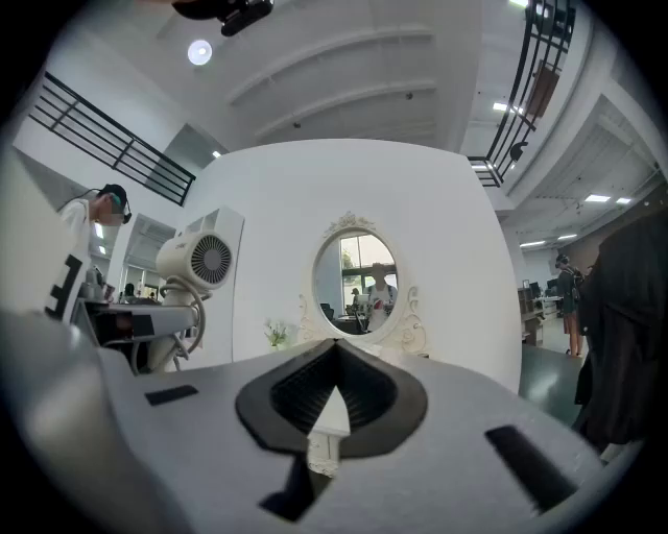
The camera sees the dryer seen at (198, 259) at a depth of 14 centimetres.
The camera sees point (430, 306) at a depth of 66 centimetres.
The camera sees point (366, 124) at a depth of 327 centimetres.
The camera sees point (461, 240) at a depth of 70 centimetres.
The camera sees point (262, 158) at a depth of 158 centimetres.
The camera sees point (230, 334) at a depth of 104 centimetres.
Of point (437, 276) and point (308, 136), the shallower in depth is point (437, 276).
